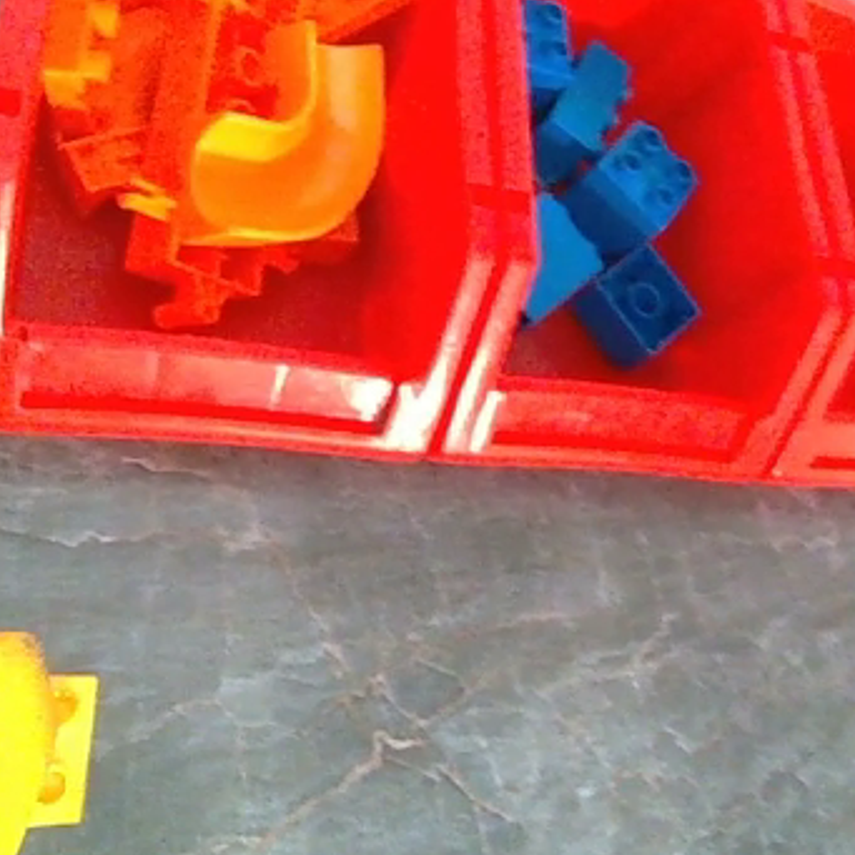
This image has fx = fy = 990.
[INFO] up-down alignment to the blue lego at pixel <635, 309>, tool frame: Down: 0.07 m
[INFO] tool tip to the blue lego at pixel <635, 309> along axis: 0.24 m
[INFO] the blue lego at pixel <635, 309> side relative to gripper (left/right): Right
